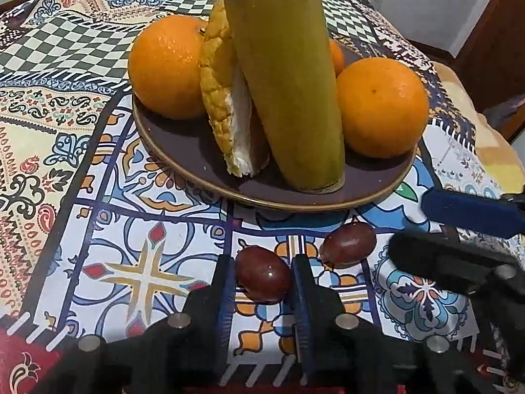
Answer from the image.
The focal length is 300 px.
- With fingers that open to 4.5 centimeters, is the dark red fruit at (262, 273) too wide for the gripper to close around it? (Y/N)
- N
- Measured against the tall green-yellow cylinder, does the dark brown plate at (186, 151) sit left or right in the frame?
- left
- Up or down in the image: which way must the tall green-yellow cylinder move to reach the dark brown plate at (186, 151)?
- down
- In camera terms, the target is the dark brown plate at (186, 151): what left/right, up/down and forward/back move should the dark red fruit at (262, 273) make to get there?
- 4.1 centimeters to the left, 5.3 centimeters up, 4.0 centimeters forward
